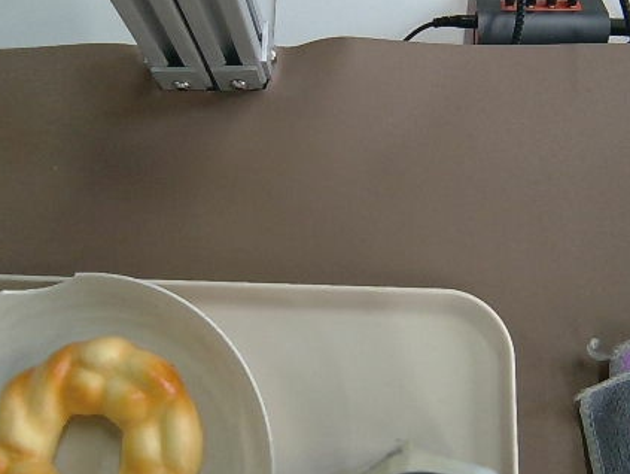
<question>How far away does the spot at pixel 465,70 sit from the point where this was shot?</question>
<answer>about 395mm</answer>
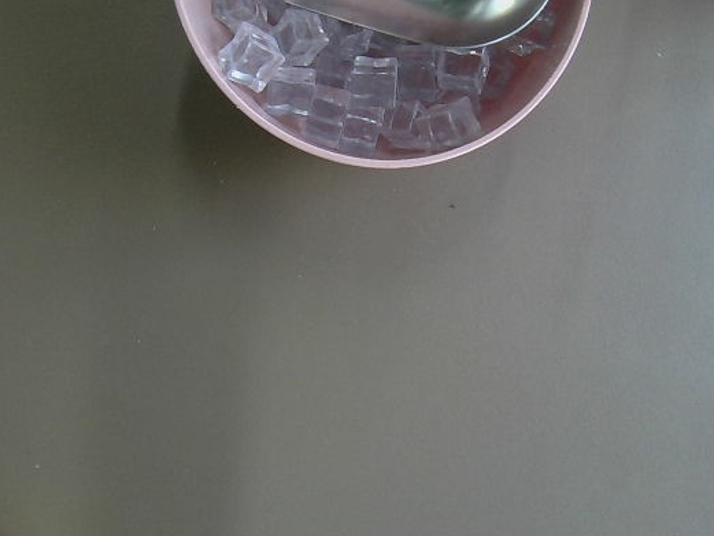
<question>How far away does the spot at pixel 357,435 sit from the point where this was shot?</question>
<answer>about 388mm</answer>
